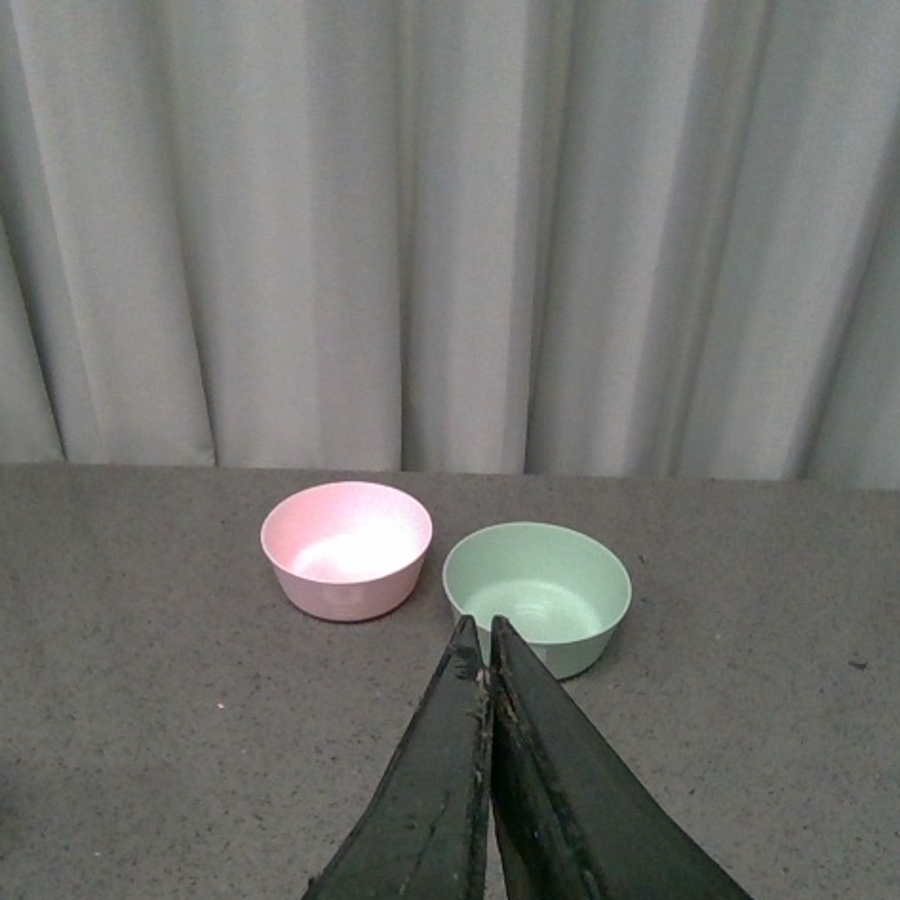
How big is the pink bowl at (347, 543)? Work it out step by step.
Actual span: about 11.3 cm
Edges: (265, 551), (425, 551)
Span in pixels = 425 - 265 = 160 px
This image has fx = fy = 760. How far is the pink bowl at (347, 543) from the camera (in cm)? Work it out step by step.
Distance from the camera = focal length * actual span / span in pixels = 760 * 11.3 / 160 = 53.7 cm
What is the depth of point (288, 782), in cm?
40.5
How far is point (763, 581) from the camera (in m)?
0.555
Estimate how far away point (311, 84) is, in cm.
51.7
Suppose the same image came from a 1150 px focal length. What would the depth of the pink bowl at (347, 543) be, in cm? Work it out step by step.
Distance from the camera = focal length * actual span / span in pixels = 1150 * 11.3 / 160 = 81.2 cm
